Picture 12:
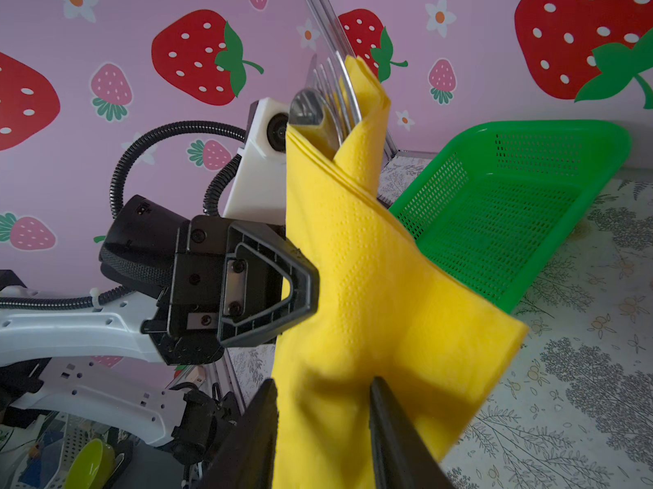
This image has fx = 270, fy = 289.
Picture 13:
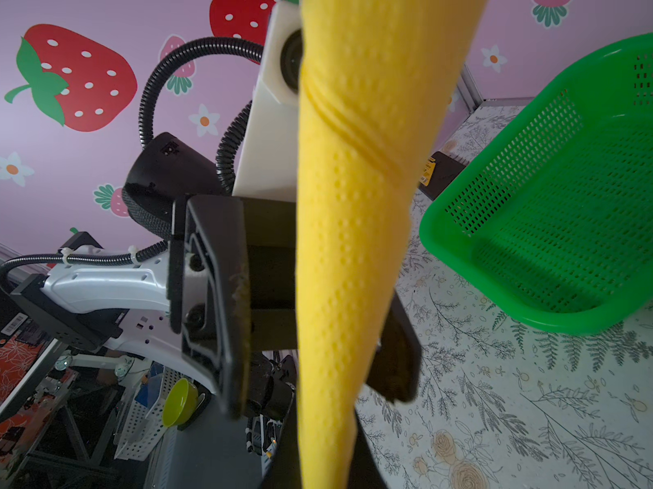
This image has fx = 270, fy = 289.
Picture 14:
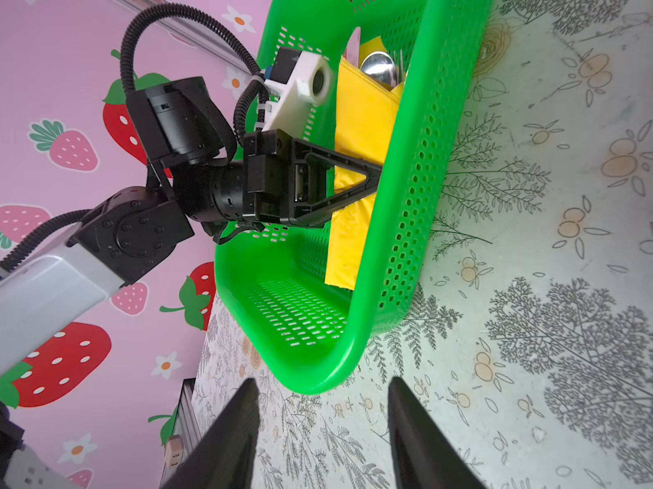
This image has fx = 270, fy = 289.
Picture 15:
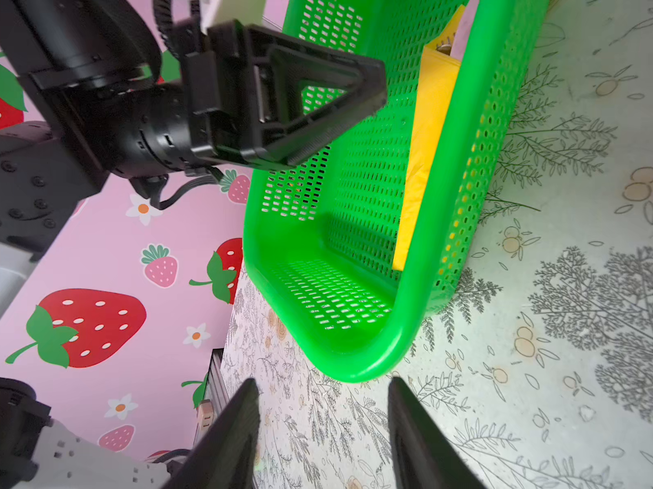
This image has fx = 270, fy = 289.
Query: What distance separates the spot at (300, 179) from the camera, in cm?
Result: 35.0 centimeters.
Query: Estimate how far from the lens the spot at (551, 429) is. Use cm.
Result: 15.7 centimeters.
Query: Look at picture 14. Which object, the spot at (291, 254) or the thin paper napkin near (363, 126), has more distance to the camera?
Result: The spot at (291, 254).
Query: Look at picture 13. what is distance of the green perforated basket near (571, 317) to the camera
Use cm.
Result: 24.6 centimeters.
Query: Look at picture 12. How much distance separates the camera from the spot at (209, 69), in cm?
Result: 58.7 centimeters.
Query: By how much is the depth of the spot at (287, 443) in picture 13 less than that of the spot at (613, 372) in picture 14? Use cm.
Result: 7.2 centimeters.
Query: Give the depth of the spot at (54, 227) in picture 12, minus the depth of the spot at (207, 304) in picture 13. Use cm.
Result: 43.1 centimeters.
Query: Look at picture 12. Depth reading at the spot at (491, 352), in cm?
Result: 8.6 centimeters.
